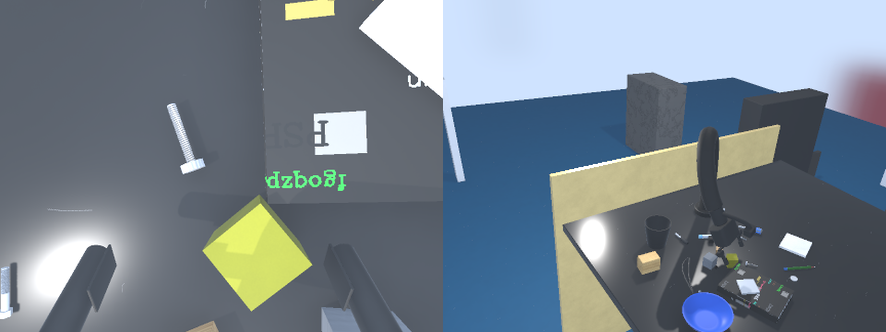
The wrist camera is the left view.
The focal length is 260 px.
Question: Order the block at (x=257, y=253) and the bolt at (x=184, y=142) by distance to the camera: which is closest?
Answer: the block

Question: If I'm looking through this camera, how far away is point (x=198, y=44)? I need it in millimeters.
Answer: 139 millimeters

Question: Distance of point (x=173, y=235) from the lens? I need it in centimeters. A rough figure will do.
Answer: 14 centimeters

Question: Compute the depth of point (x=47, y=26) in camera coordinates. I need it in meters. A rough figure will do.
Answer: 0.15 meters

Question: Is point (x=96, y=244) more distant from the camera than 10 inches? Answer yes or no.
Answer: no

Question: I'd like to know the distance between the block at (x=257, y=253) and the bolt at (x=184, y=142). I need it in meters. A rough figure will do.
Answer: 0.06 meters

